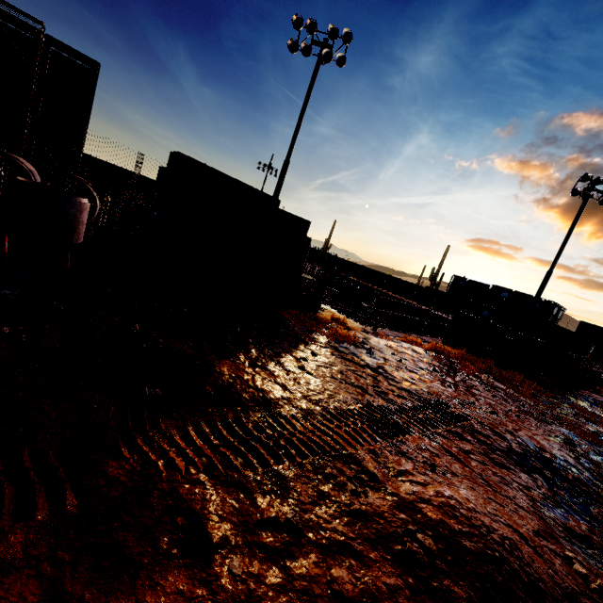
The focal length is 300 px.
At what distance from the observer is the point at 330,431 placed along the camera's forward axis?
12.0 feet

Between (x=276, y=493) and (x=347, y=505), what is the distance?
641mm

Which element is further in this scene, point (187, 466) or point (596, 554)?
point (596, 554)

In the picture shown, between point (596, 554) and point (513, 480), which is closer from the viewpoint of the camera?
point (596, 554)

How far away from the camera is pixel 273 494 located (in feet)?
8.23

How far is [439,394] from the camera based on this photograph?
21.5ft

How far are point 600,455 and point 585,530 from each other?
4372 millimetres

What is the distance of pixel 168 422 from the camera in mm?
2945

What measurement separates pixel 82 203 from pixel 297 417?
8.65 m

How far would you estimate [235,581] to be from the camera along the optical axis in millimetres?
1748

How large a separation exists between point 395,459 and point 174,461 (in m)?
2.49

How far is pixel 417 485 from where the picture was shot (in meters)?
3.10

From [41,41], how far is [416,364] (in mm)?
39414

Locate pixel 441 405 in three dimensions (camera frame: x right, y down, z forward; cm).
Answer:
(265, 197, 572)

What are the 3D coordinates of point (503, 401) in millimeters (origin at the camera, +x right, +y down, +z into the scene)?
(5525, 2743, 8242)

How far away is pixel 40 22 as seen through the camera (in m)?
24.7

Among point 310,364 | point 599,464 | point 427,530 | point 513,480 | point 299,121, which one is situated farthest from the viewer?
point 299,121

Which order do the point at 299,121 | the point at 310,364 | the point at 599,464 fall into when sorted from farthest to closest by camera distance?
the point at 299,121, the point at 599,464, the point at 310,364

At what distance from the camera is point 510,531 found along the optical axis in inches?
109

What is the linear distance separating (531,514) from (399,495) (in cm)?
198

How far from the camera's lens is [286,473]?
2744 mm

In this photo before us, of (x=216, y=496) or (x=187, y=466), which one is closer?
(x=216, y=496)

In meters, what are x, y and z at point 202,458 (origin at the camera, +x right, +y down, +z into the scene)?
(-0.87, 1.37, 2.64)
